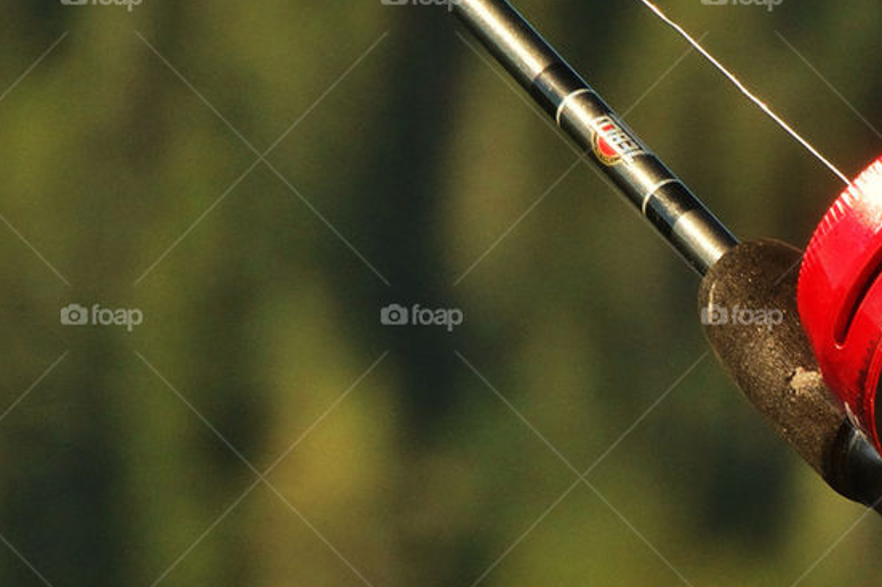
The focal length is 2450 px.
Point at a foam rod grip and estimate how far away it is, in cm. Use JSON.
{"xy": [770, 349], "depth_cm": 55.3}
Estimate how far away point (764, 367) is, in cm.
55.8
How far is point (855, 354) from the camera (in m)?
0.493
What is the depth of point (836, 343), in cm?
49.8
